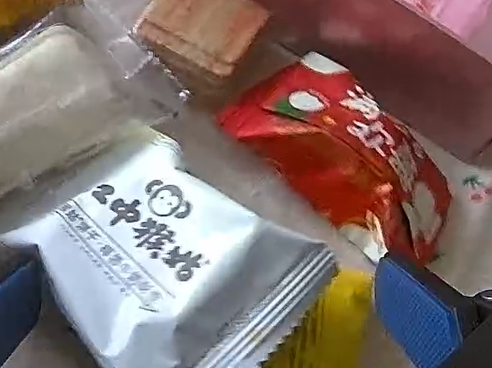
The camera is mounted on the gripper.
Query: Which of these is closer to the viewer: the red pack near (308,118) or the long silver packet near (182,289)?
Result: The long silver packet is closer.
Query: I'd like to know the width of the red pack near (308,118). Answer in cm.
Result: It's about 3.5 cm across.
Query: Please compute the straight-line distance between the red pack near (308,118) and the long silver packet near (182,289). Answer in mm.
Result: That's roughly 72 mm.
